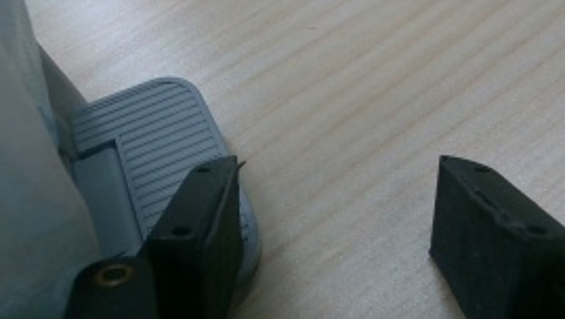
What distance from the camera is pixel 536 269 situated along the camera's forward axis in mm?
66

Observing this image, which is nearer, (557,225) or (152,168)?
(557,225)

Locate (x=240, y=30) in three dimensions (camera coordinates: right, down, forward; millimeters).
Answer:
(-16, -50, 178)

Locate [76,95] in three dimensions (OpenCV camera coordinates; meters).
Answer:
(-0.071, -0.022, 0.161)

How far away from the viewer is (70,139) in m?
0.144

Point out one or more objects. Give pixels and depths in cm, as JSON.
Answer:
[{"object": "grey ribbed pedal", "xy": [143, 143], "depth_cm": 13.9}]

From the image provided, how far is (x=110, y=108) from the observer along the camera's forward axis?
0.492ft

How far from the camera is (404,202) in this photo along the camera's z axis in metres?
0.122

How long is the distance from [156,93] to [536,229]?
11.9 centimetres

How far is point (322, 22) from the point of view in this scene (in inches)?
6.68

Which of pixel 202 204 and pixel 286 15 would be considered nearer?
pixel 202 204

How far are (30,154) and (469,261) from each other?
0.245 feet

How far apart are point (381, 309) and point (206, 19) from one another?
0.133 meters

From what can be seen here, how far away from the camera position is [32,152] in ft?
0.231

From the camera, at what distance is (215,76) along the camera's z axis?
0.167m

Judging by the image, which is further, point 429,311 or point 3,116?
point 429,311

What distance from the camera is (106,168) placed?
5.42 inches
